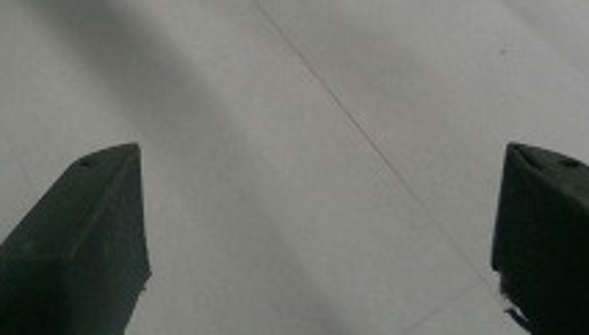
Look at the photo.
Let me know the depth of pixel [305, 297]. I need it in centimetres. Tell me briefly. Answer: Around 16.0cm.
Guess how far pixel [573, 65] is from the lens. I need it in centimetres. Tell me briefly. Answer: Looks like 21.0cm.
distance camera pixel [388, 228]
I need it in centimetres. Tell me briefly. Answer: Depth: 17.2cm.
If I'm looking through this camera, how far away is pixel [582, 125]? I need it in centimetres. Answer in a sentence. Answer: Pixel [582, 125] sits about 19.7cm away.
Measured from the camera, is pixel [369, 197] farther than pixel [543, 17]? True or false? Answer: False.
